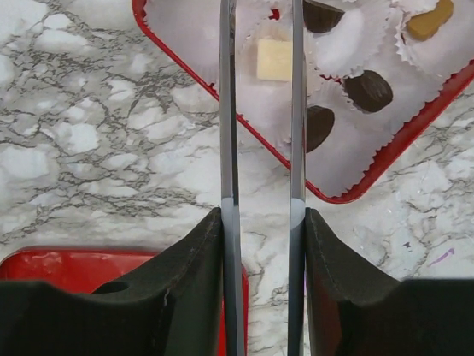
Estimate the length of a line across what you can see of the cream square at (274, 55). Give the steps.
True size ≈ 2.8 cm
Endpoints: (274, 39), (274, 80)
Size in pixels = 80 − 39 = 41 px
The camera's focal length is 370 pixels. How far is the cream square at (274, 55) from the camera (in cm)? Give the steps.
Distance from the camera = focal length × true size ÷ size in pixels = 370 × 2.8 ÷ 41 = 25.3 cm
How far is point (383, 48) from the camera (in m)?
0.257
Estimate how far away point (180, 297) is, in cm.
6.5
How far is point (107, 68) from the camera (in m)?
0.263
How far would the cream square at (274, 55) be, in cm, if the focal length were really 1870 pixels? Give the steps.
Distance from the camera = focal length × true size ÷ size in pixels = 1870 × 2.8 ÷ 41 = 127.7 cm
